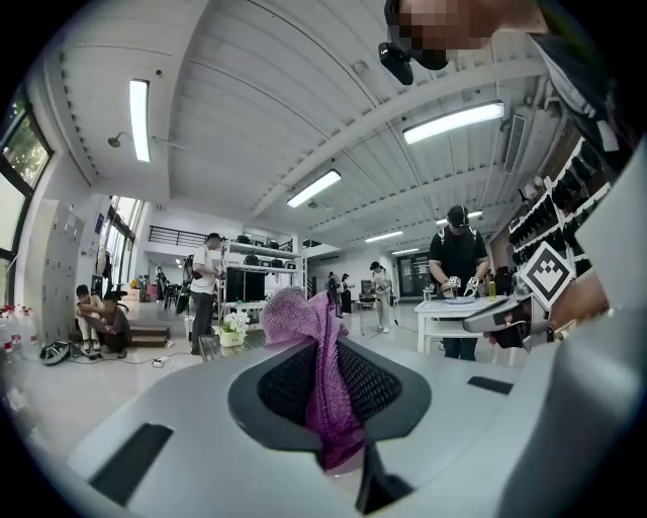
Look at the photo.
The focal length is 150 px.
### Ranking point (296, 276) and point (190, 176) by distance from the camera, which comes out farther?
point (296, 276)

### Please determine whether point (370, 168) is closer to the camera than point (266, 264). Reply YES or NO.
YES

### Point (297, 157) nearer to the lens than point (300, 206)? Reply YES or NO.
YES

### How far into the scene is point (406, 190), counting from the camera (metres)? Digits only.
2.84

